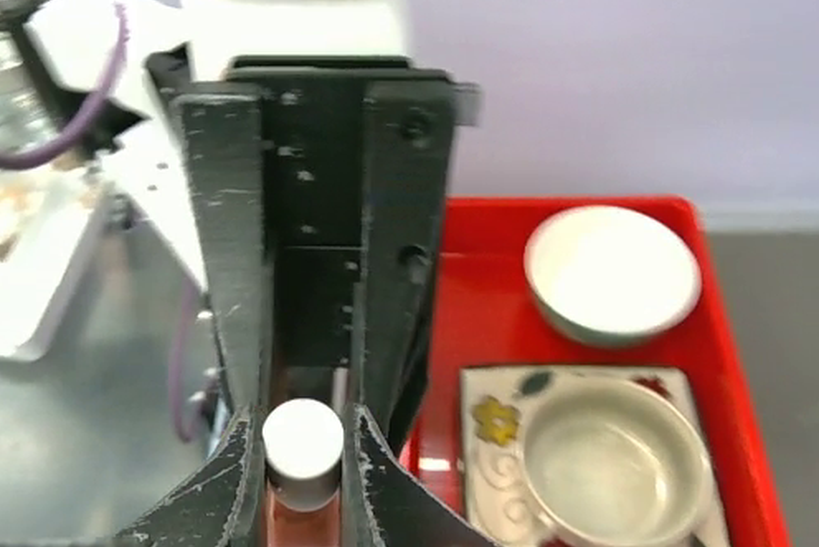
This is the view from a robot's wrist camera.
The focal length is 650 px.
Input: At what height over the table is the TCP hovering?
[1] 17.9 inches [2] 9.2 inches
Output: 1
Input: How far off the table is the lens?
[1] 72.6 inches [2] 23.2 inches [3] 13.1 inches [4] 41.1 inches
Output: 2
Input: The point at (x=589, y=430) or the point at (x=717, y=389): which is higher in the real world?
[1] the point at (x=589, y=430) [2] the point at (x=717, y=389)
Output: 2
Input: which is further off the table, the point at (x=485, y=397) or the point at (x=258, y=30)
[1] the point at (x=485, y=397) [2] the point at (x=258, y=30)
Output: 2
